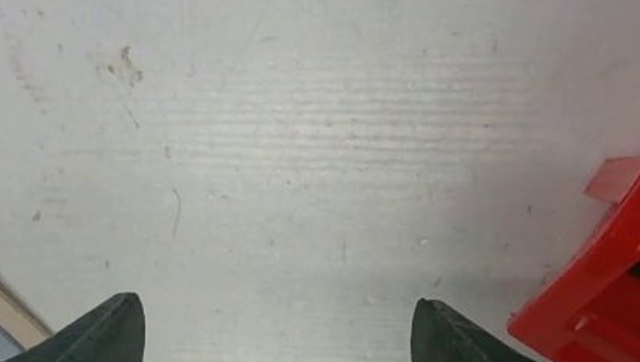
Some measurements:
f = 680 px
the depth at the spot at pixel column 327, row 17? Depth: 25.4 centimetres.
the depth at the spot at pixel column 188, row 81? Depth: 26.7 centimetres.
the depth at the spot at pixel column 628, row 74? Depth: 23.1 centimetres.
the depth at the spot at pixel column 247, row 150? Depth: 26.1 centimetres.
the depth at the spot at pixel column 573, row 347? Depth: 20.0 centimetres.
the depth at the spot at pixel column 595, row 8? Depth: 23.4 centimetres.
